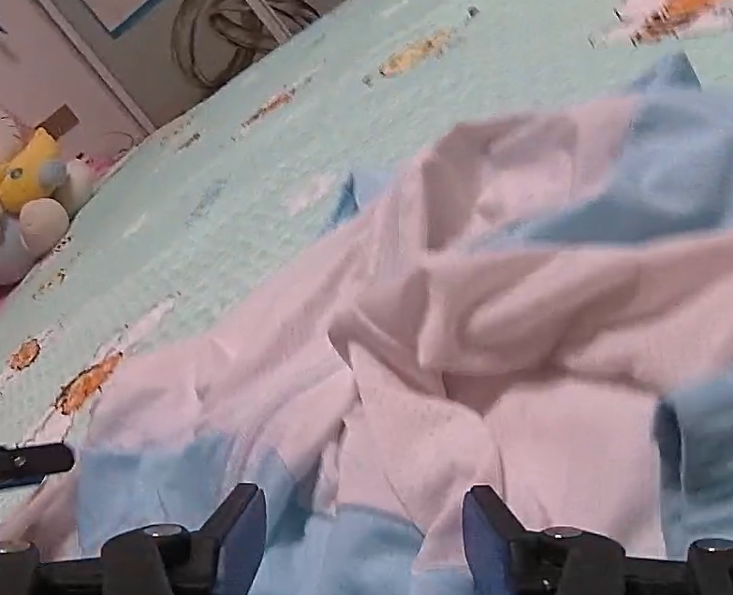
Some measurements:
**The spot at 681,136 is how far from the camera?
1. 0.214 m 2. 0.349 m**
1. 0.214 m

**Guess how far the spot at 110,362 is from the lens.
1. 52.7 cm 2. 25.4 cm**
1. 52.7 cm

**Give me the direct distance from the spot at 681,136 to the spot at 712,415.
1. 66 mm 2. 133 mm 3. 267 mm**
2. 133 mm

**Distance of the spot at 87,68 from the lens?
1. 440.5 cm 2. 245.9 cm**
2. 245.9 cm

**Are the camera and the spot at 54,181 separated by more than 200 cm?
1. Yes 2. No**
2. No

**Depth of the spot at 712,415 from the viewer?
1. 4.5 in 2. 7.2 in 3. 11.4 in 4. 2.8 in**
1. 4.5 in

